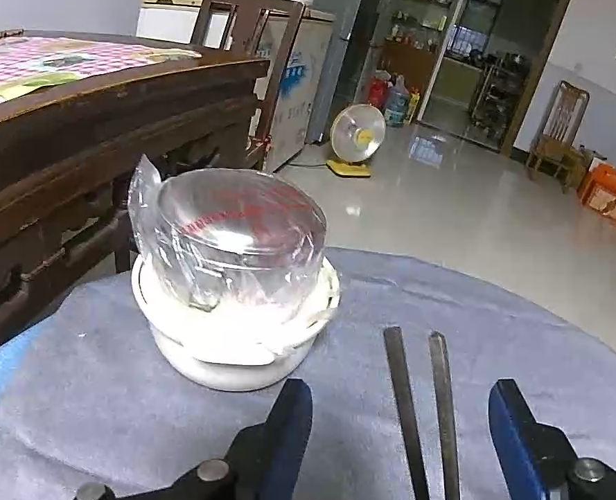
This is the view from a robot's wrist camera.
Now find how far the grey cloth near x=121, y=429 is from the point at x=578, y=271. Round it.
262 cm.
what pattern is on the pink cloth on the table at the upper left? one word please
checkered
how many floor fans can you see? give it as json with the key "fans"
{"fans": 1}
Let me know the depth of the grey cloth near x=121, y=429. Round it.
30 cm.
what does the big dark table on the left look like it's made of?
dark brown wood
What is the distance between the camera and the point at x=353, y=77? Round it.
300 cm.
